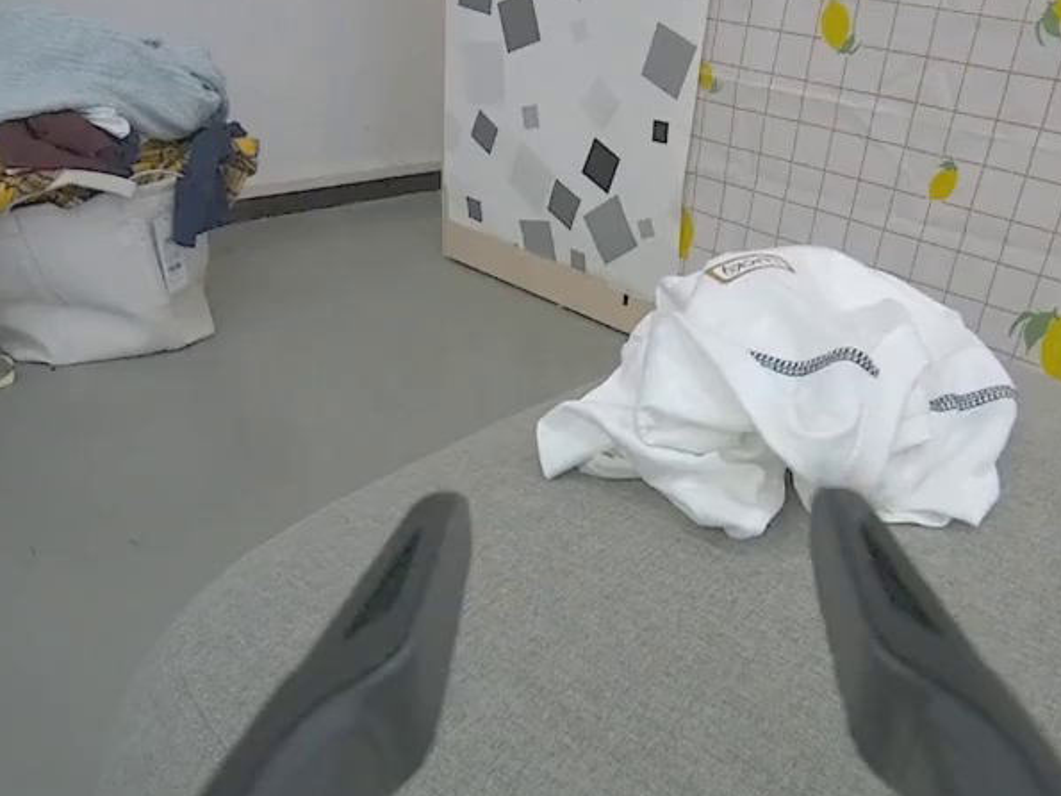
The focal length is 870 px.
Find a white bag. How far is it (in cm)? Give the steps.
Position in the image: (77, 281)
Opposite edges: (64, 208), (93, 358)
Apparent size = √((93 - 64)² + (358 - 208)²) = 153 px
True size ≈ 21.3 cm
Distance = focal length × true size / apparent size = 870 × 21.3 / 153 = 121.1 cm
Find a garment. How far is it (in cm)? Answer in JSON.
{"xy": [797, 370], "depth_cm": 35.9}
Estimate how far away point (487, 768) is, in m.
0.273
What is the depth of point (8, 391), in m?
1.174
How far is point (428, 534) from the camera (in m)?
0.100
